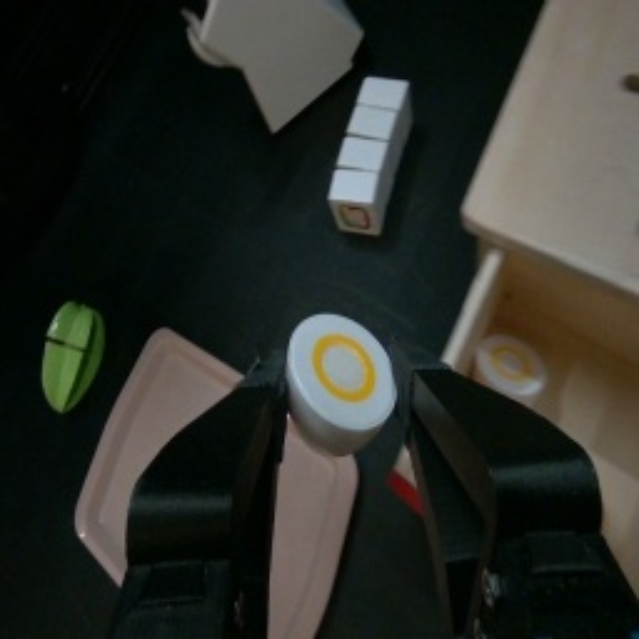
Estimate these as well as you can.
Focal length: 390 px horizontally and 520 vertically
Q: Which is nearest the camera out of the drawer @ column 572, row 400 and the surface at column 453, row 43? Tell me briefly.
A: Closer: the drawer @ column 572, row 400
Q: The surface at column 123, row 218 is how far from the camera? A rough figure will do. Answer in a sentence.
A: Its depth is about 41 cm.
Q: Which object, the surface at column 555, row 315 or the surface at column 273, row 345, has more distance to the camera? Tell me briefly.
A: the surface at column 273, row 345
